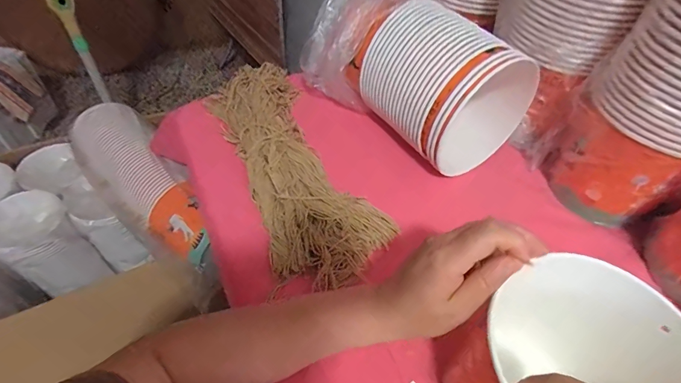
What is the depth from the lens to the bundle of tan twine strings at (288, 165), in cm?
50.9
